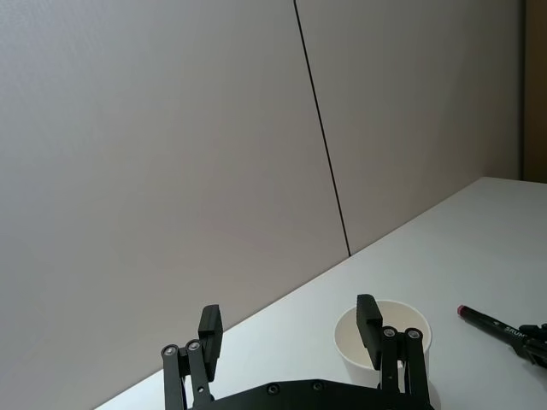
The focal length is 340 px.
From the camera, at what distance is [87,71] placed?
0.391 meters

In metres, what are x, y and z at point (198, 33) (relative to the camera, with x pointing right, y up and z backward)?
(-0.101, 0.221, -0.444)

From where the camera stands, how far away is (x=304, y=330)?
0.500 metres

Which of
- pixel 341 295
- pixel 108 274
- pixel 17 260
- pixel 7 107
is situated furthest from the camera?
pixel 341 295

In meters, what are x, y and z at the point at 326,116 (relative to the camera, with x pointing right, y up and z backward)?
(0.088, 0.141, -0.571)

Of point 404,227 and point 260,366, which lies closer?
point 260,366

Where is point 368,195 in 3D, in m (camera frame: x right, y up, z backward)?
(0.182, 0.009, -0.652)

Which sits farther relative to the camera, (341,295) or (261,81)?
(341,295)

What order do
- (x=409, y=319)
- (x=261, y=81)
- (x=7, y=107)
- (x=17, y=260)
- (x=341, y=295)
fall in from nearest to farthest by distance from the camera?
1. (x=409, y=319)
2. (x=7, y=107)
3. (x=17, y=260)
4. (x=261, y=81)
5. (x=341, y=295)

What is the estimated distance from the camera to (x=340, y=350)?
0.300 metres

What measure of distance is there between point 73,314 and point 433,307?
490 millimetres

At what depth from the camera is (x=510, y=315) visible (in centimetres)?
43.2

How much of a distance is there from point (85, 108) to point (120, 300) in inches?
9.91

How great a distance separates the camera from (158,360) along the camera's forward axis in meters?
0.496

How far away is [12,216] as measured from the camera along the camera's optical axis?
14.94 inches

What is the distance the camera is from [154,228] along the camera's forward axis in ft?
1.513

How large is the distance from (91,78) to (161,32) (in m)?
0.103

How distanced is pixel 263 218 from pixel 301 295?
0.507 ft

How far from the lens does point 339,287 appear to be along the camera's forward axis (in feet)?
1.884

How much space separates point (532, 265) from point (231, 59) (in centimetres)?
54.7

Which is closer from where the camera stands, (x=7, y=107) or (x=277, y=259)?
(x=7, y=107)

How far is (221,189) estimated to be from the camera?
19.68 inches

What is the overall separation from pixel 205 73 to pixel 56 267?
31.4 cm
